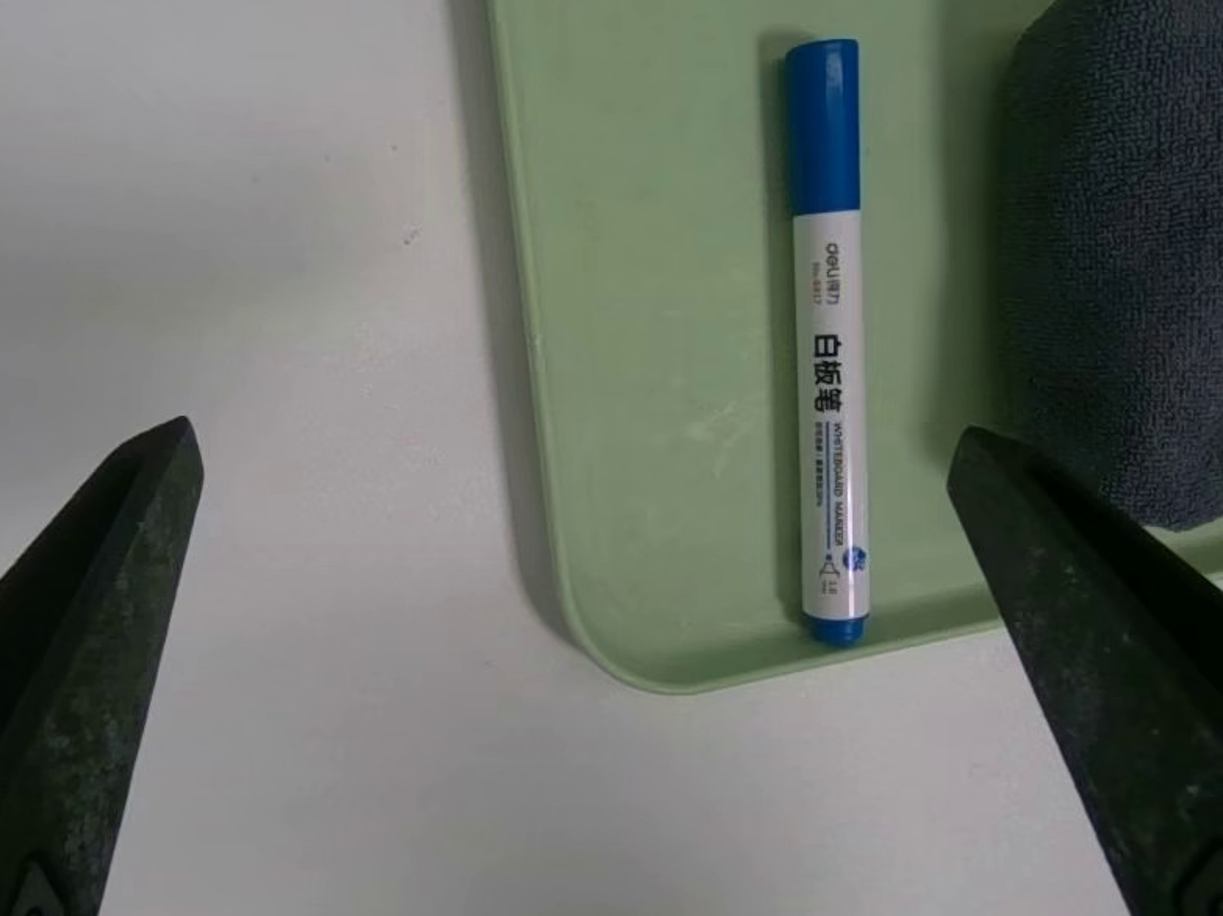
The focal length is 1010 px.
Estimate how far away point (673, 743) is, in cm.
26.7
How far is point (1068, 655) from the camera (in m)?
0.10
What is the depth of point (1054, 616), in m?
0.10
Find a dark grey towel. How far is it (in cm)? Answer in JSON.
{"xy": [1140, 200], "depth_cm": 22.0}
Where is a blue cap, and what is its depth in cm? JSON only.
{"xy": [820, 67], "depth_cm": 22.6}
